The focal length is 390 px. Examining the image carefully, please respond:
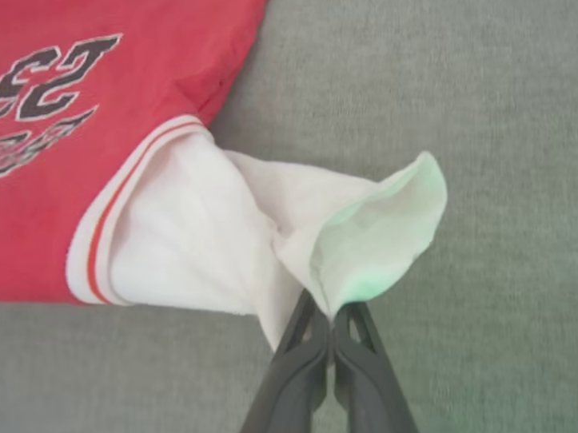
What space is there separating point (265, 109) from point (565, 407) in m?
0.173

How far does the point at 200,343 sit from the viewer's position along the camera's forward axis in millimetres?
167

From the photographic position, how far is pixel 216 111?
0.680 ft

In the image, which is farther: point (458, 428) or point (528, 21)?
point (528, 21)

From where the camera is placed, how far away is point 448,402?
0.438ft

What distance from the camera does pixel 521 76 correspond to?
0.164m

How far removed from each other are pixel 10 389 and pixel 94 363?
4.9 cm

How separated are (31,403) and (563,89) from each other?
272mm

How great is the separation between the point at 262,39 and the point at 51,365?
191mm

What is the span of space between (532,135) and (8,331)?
10.10 inches

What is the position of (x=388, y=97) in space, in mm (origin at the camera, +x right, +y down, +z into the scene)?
(46, -55, 179)

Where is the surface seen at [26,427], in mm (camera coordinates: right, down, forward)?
(-117, 95, 184)

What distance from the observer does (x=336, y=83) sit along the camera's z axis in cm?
19.1

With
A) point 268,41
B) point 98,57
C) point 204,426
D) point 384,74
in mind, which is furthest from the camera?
point 98,57

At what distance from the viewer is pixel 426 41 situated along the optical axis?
18.5 cm

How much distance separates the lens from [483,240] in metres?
0.146

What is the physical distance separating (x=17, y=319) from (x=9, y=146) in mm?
100

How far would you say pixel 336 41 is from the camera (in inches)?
7.93

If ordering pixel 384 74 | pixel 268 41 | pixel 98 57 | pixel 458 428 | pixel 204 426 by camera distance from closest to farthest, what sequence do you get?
1. pixel 458 428
2. pixel 204 426
3. pixel 384 74
4. pixel 268 41
5. pixel 98 57

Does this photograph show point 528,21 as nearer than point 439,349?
No

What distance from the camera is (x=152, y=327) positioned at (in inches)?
6.94

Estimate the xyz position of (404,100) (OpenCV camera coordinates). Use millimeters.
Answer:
(53, -52, 176)
